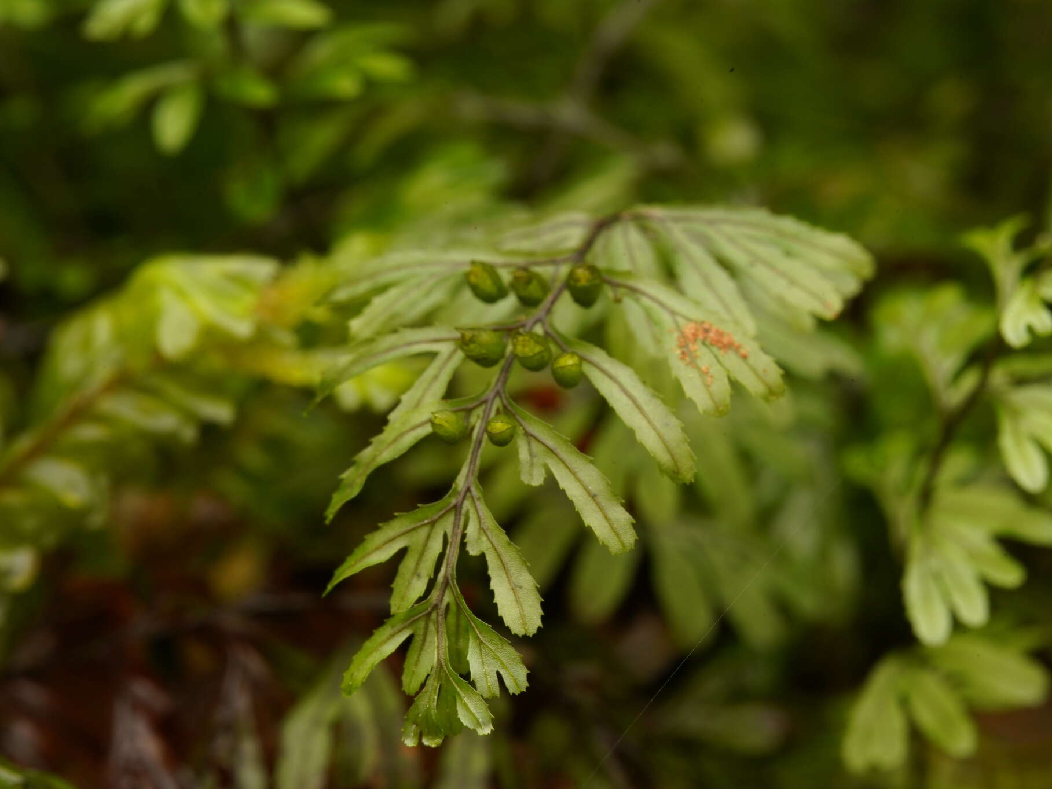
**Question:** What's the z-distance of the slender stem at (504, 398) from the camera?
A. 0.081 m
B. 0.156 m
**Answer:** A.

